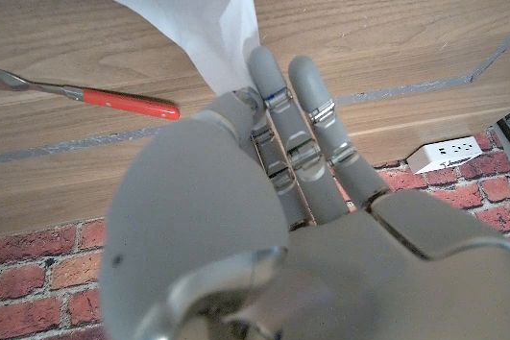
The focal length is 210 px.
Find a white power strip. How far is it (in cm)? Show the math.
Pixel: (445, 151)
Edges: (441, 141), (446, 167)
Size in the image = sqrt((446 - 441)^2 + (167 - 141)^2) = 26 px
Real size: about 6.6 cm
Distance from the camera = focal length * real size / size in the image = 210 * 6.6 / 26 = 53.3 cm
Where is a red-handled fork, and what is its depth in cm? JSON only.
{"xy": [129, 103], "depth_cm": 22.7}
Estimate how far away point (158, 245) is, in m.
0.042
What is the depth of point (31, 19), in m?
0.159
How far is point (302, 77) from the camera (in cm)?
10.8
